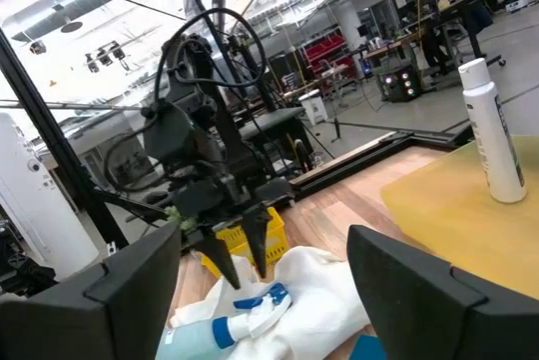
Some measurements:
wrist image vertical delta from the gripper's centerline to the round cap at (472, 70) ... 4.5 centimetres up.
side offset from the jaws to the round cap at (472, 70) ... 27.0 centimetres right.
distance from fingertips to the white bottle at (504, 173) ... 43.4 centimetres.
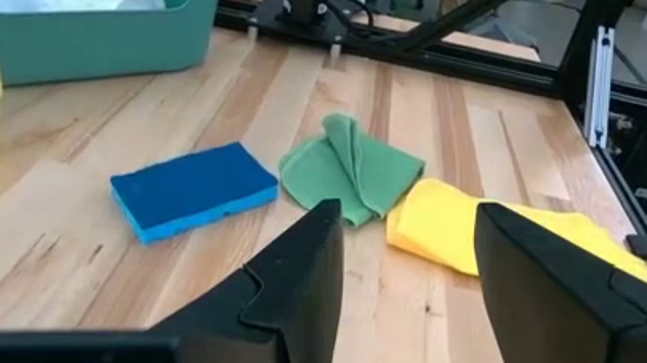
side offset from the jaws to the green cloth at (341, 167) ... 3.5 centimetres left.
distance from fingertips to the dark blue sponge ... 32.2 centimetres.
